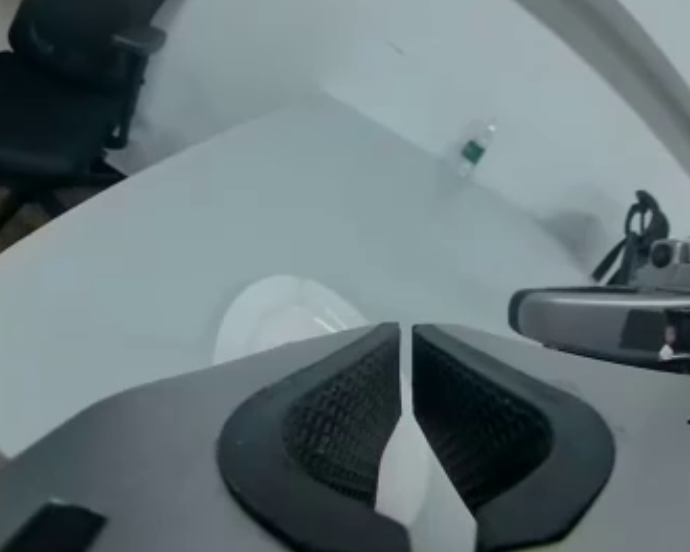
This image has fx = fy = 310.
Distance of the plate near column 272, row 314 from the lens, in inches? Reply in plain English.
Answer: The depth of the plate near column 272, row 314 is 8.6 inches.
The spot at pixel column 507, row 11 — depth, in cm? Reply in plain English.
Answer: Along the camera's viewing axis, the spot at pixel column 507, row 11 is 60.1 centimetres out.
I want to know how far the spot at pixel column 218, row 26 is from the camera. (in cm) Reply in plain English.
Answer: Along the camera's viewing axis, the spot at pixel column 218, row 26 is 74.2 centimetres out.
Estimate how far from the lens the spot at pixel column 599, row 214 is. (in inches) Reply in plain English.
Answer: The spot at pixel column 599, row 214 has a depth from the camera of 38.2 inches.
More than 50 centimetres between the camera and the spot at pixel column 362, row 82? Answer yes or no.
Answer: yes
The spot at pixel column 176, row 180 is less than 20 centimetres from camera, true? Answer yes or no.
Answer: no
